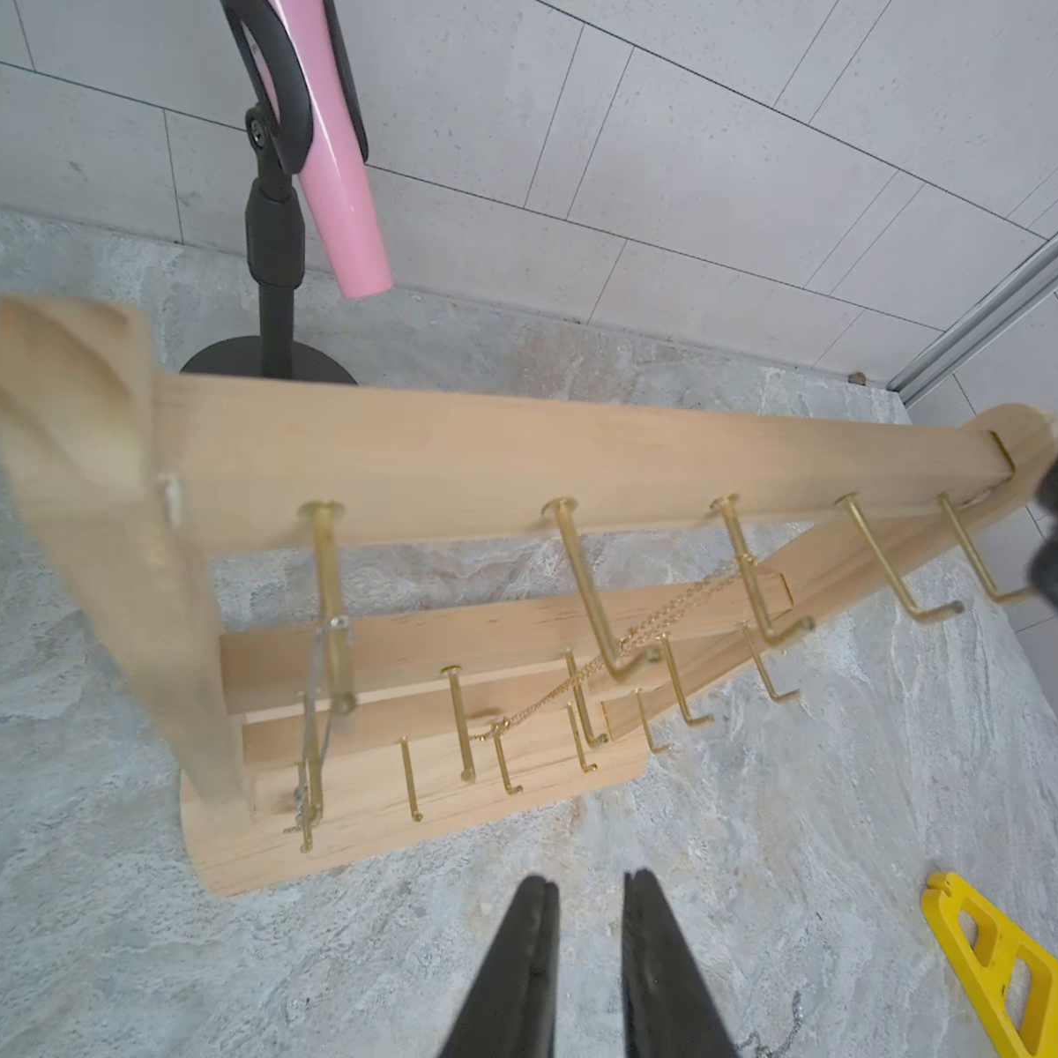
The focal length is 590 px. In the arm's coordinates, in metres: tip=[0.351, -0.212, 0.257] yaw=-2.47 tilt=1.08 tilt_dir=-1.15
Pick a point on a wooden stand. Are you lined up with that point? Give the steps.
Wooden stand: pixel (160, 468)
Spot straight below the gripper: (378, 929)
Error right in the picture ~ -0.069 m
Error up in the picture ~ 0.038 m
Picture right, in the arm's axes = (cos(yaw), sin(yaw)) = (cos(-2.47), sin(-2.47)) = (-0.783, -0.622)
Picture up, in the arm's axes = (-sin(yaw), cos(yaw)) = (0.622, -0.783)
Move = error right * picture right + error up * picture up = -0.069 * (-0.783, -0.622) + 0.038 * (0.622, -0.783) = (0.078, 0.013) m
New position = tip + move = (0.351, -0.212) + (0.078, 0.013) = (0.429, -0.199) m
Length of the move = sqrt(0.078**2 + 0.013**2) = 0.079 m
Lined up (within 0.02 m)? 0.079 >= 0.02, so no
